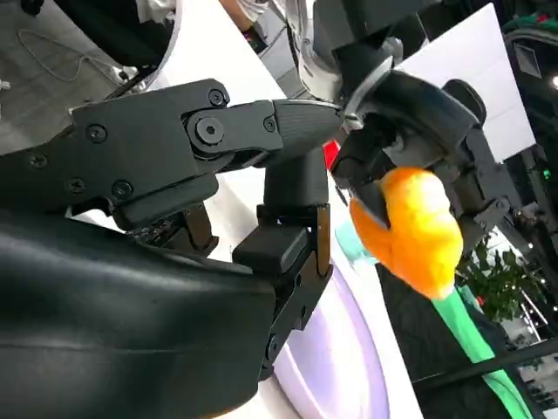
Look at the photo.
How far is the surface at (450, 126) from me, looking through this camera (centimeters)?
18.2 centimeters
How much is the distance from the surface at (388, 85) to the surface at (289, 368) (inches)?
6.8 inches
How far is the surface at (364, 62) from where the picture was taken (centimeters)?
18.6 centimeters
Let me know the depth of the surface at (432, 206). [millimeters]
171 millimeters
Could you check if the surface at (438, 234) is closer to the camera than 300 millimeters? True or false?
true
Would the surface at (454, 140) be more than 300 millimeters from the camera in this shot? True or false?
false
